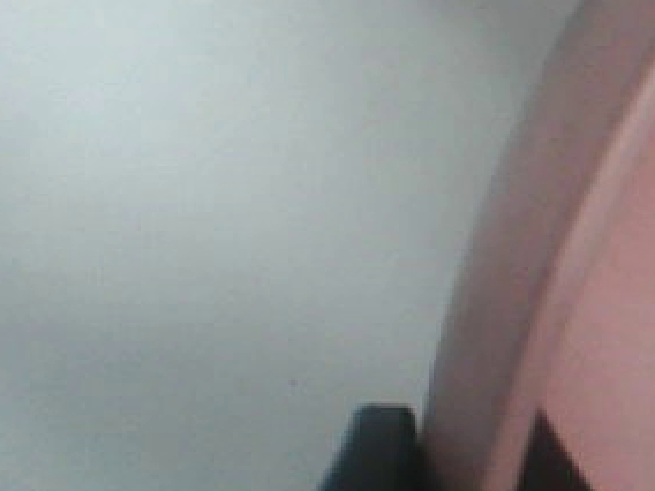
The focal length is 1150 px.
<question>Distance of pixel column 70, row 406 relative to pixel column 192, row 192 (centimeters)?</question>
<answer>5.1 centimeters</answer>
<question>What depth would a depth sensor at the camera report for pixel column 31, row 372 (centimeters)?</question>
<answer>24.1 centimeters</answer>
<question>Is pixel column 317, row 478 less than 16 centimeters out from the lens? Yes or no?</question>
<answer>no</answer>
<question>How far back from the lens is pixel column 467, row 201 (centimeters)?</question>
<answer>25.9 centimeters</answer>
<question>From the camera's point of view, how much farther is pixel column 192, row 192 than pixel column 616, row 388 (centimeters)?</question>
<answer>12.1 centimeters</answer>
